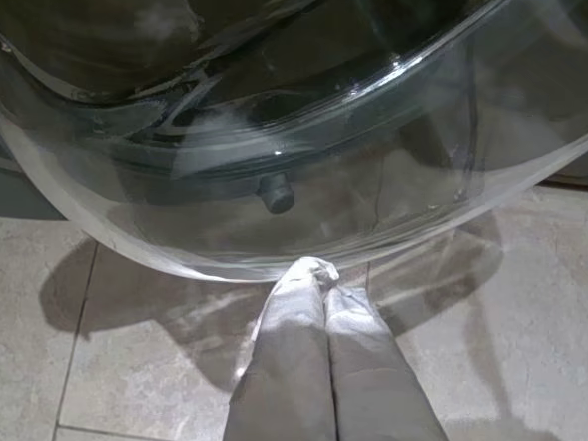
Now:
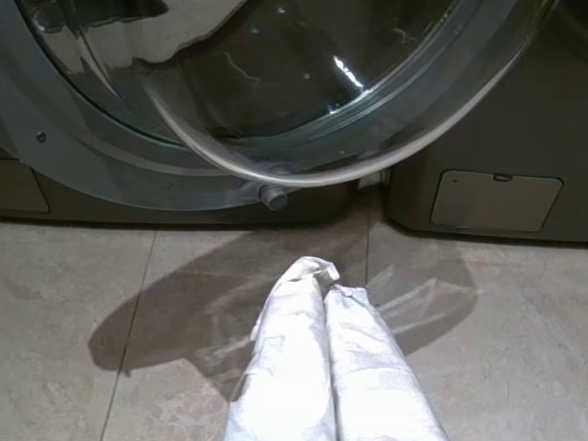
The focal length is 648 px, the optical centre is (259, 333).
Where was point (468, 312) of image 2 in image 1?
[490, 274]
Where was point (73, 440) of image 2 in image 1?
[25, 418]
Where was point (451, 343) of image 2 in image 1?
[467, 313]
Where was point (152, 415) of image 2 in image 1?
[116, 390]
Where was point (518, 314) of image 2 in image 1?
[548, 279]
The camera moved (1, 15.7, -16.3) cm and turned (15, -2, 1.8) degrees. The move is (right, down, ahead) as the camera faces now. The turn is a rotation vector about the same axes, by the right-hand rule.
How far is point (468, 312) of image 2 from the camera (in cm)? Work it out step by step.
Match in image 1: (490, 274)
Lens distortion: small
Without the rotation = (490, 274) rotated by (-15, 2, -1.8) degrees = (519, 437)
Parallax in y = 437 - 312 = 125 px
Pixels from centre = 437 - 333 = 104 px
Depth = (focal length * move down - pixels from centre * move ahead) / parallax = (648 * 15.7 - 104 * (-16.3)) / 125 = (10173.6 - (-1695.2)) / 125 = 11868.8 / 125 = 95.0 cm
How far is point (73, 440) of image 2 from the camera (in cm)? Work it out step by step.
Match in image 1: (25, 418)
Lens distortion: small
Without the rotation = (25, 418) rotated by (-15, 2, -1.8) degrees = (40, 606)
Parallax in y = 606 - 440 = 166 px
Pixels from centre = 606 - 333 = 273 px
Depth = (focal length * move down - pixels from centre * move ahead) / parallax = (648 * 15.7 - 273 * (-16.3)) / 166 = (10173.6 - (-4449.9)) / 166 = 14623.5 / 166 = 88.1 cm
